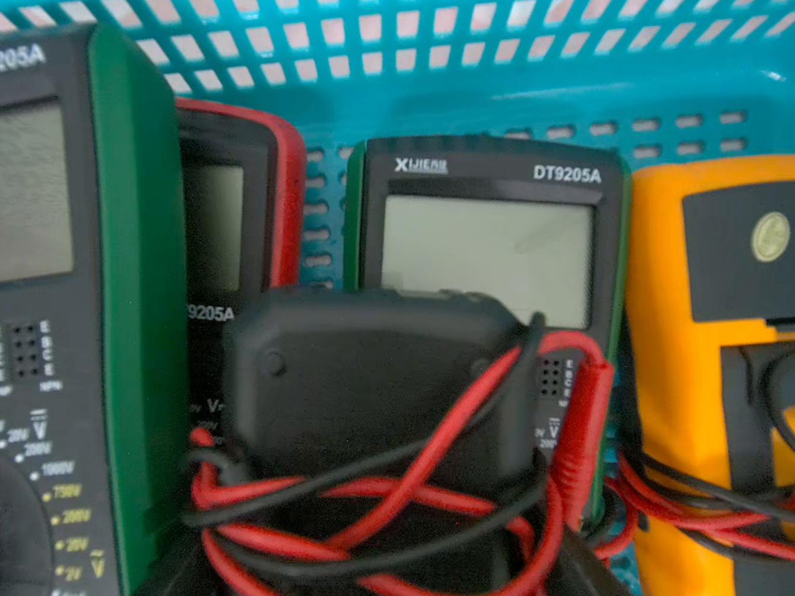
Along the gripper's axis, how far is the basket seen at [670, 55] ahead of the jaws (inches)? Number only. 3.9
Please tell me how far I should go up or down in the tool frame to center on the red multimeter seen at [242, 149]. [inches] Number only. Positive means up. +2.9
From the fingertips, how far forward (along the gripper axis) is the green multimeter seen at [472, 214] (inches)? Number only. 2.3
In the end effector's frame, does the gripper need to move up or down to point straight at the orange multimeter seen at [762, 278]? up
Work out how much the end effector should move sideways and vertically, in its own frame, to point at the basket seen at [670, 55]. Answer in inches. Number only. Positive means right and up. [+4.1, +3.8]
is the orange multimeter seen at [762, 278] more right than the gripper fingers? yes
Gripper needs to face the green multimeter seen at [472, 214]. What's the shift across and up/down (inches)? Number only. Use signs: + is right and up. [+1.2, +2.2]
